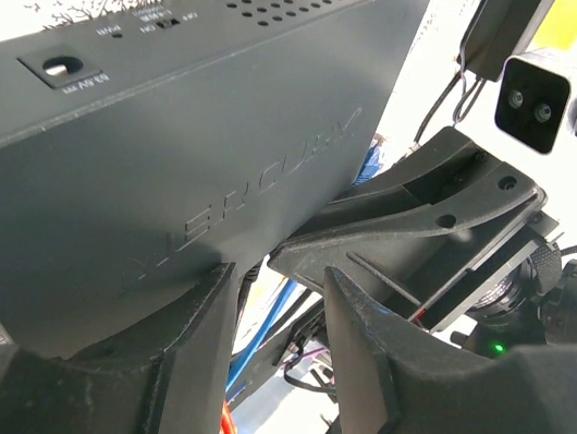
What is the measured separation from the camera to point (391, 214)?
21.7 centimetres

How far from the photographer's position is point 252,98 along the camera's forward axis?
104 mm

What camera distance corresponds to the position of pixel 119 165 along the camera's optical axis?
0.082 meters

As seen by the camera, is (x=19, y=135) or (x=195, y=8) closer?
(x=19, y=135)

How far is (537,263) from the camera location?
22.8 cm

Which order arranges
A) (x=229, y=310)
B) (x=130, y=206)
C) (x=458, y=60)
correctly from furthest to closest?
(x=458, y=60) → (x=229, y=310) → (x=130, y=206)

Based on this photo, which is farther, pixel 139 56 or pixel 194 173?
pixel 194 173

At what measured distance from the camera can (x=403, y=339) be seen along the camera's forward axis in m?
0.081

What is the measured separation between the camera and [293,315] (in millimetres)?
427

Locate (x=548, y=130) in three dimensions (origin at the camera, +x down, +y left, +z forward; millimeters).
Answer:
(-43, -128, 211)

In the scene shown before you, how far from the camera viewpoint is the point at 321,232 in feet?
0.610

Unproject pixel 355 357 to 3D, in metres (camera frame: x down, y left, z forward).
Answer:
(0.027, -0.013, 0.082)

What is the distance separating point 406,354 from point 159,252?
0.226 feet

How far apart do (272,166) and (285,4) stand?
0.155ft

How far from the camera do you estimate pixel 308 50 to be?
11.1 cm

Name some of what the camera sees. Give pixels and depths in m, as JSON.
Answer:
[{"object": "switch", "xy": [194, 120], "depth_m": 0.092}]

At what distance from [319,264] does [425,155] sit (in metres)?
0.085
